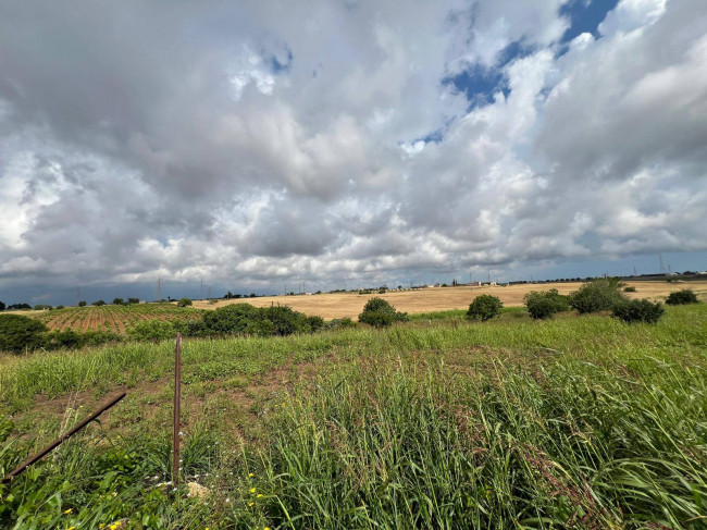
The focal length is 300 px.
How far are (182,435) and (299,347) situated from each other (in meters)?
7.67

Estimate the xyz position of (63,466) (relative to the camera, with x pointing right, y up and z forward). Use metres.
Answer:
(-3.14, -2.18, 3.23)

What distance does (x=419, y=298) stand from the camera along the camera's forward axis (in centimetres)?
7812

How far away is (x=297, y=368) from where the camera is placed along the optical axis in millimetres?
9336

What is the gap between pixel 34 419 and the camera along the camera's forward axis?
582 cm

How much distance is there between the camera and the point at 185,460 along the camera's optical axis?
12.6 feet

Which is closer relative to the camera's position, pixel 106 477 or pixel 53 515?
pixel 53 515

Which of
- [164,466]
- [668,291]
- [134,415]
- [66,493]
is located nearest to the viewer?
[66,493]

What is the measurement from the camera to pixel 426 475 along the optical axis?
2.45m

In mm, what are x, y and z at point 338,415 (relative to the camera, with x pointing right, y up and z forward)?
(-194, -1987, 3949)

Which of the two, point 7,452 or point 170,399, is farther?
point 170,399

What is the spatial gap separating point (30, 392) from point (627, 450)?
11.3 m

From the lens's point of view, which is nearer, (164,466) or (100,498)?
(100,498)

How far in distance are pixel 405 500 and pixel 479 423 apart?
3.33ft

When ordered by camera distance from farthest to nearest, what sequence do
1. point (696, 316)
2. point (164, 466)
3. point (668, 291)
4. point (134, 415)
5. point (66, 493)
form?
point (668, 291) → point (696, 316) → point (134, 415) → point (164, 466) → point (66, 493)

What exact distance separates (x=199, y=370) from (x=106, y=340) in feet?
66.4

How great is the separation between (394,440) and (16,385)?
9.74 m

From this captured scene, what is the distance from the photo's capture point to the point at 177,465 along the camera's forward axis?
10.9ft

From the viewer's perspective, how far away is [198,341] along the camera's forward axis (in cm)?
1475

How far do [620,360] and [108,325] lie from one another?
195ft

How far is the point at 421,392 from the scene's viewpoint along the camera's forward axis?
3.86 meters

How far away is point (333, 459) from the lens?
3004 mm

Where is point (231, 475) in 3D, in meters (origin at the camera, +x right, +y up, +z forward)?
(-1.41, -2.42, 3.44)
